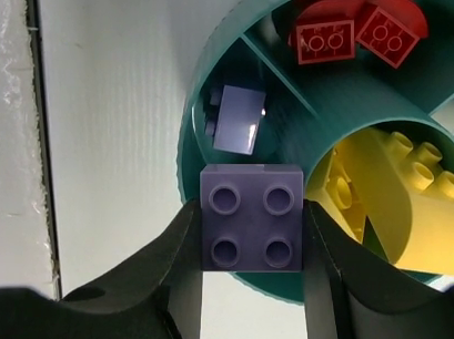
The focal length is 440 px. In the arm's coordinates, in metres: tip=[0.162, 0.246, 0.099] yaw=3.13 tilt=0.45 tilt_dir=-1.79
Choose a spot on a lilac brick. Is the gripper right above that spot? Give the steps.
Lilac brick: at (252, 203)
Going straight down, the gripper lands at: (254, 208)
Gap right in the image: about -0.001 m
Gap up in the image: about 0.011 m
Image right, in the arm's axes = (cos(yaw), sin(yaw)) = (cos(3.13), sin(3.13)) = (-1.000, 0.012)
Image up, in the arm's axes = (-sin(yaw), cos(yaw)) = (-0.012, -1.000)
Move = gap right * image right + gap up * image up = -0.001 * (-1.000, 0.012) + 0.011 * (-0.012, -1.000) = (0.001, -0.011) m
New position = tip + move = (0.162, 0.246) + (0.001, -0.011) = (0.163, 0.235) m
Distance to move = sqrt(0.001^2 + (-0.011)^2) = 0.011 m
Lined up (within 0.02 m)? 0.011 < 0.02, so yes
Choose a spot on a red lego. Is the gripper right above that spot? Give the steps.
Red lego: at (324, 40)
Going straight down, the gripper lands at: (254, 208)
Gap right in the image: about 0.033 m
Gap up in the image: about 0.047 m
Image right, in the arm's axes = (cos(yaw), sin(yaw)) = (cos(3.13), sin(3.13)) = (-1.000, 0.012)
Image up, in the arm's axes = (-sin(yaw), cos(yaw)) = (-0.012, -1.000)
Move = gap right * image right + gap up * image up = 0.033 * (-1.000, 0.012) + 0.047 * (-0.012, -1.000) = (-0.034, -0.047) m
New position = tip + move = (0.162, 0.246) + (-0.034, -0.047) = (0.128, 0.199) m
Distance to move = sqrt((-0.034)^2 + (-0.047)^2) = 0.058 m
Lined up (within 0.02 m)? 0.058 >= 0.02, so no
